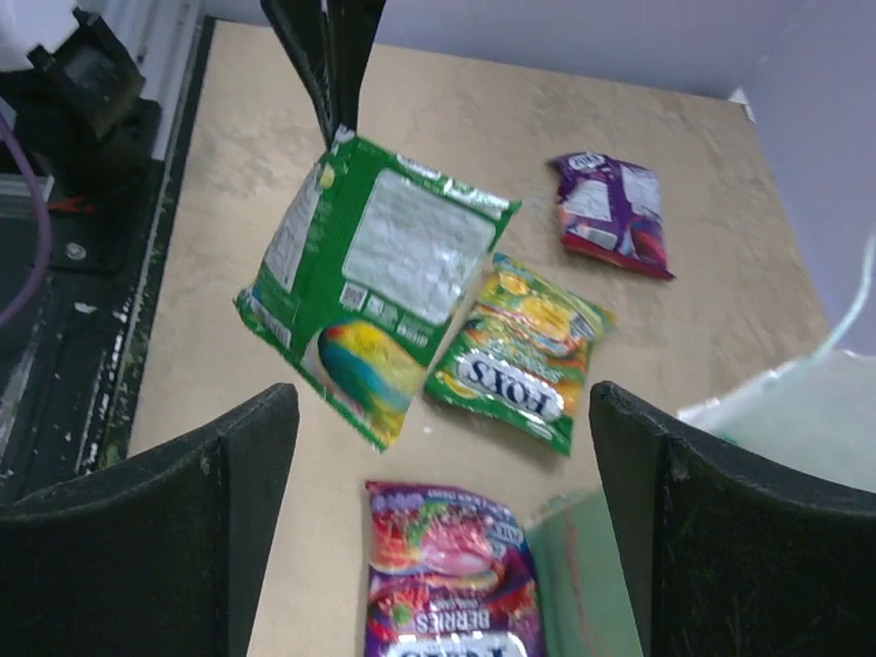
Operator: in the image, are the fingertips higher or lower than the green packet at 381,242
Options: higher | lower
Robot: lower
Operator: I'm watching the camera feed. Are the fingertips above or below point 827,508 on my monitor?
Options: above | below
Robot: above
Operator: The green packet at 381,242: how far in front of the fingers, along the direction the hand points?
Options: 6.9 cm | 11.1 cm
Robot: 11.1 cm
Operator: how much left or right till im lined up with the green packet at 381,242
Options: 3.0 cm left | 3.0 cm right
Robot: 3.0 cm left
